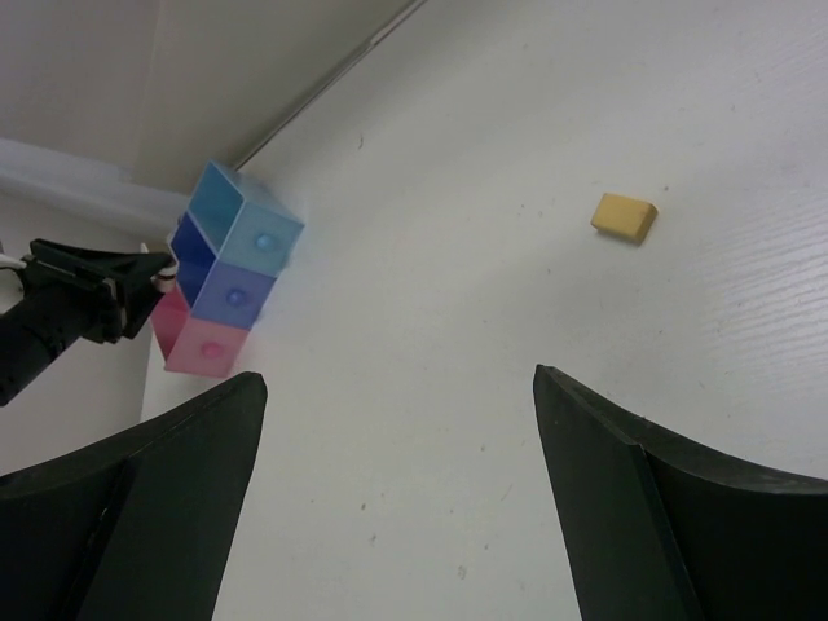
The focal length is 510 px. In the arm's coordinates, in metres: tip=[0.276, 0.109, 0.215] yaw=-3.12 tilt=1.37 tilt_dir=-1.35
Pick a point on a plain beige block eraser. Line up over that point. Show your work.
Plain beige block eraser: pixel (622, 216)
Spot straight below the gripper: (655, 449)
Error right in the picture ≈ 0.014 m, ignoring height (the point only appears left of the landing spot because of the viewpoint)
Error up in the picture ≈ 0.134 m
Picture right, in the arm's axes = (cos(yaw), sin(yaw)) = (cos(-3.12), sin(-3.12)) = (-1.000, -0.022)
Picture up, in the arm's axes = (-sin(yaw), cos(yaw)) = (0.022, -1.000)
Move = error right × picture right + error up × picture up = 0.014 × (-1.000, -0.022) + 0.134 × (0.022, -1.000) = (-0.011, -0.134) m
Goal = tip + move = (0.276, 0.109) + (-0.011, -0.134) = (0.265, -0.025) m
Length of the move = √((-0.011)² + (-0.134)²) = 0.134 m
Lined up already (within 0.02 m)? 0.134 ≥ 0.02, so no
